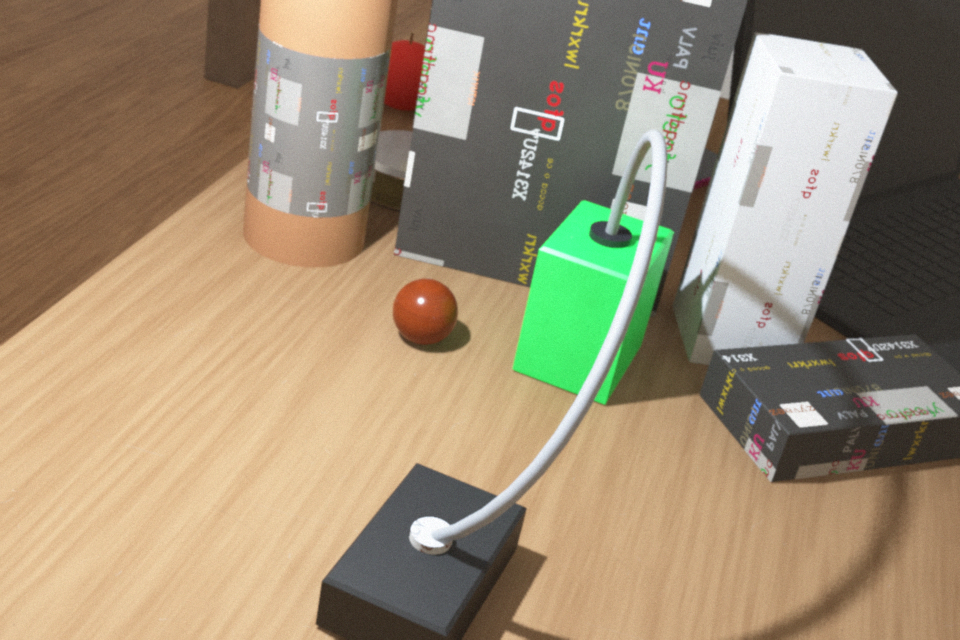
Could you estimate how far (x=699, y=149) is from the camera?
0.817 metres

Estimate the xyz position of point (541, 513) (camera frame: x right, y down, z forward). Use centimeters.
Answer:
(3.4, 10.7, 68.2)

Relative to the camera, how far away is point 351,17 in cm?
77.0

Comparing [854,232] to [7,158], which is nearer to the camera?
[854,232]

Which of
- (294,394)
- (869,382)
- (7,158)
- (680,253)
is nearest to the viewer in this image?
(294,394)

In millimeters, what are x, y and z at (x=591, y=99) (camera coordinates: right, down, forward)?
(74, -146, 812)

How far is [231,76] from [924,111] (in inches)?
88.58

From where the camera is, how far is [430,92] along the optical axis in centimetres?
82.9

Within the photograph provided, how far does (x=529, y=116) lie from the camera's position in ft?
2.709

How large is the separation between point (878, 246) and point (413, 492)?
0.559 m

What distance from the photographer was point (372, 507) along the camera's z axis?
0.662 m

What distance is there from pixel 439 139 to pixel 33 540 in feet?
1.270

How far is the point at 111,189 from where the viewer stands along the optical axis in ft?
8.339

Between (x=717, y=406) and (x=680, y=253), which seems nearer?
(x=717, y=406)

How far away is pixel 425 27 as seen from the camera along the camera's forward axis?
1.329 metres

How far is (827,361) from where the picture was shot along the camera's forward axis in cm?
80.1

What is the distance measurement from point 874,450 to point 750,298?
12.7 centimetres

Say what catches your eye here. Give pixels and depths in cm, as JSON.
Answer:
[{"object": "box", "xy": [836, 405], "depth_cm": 75.8}]
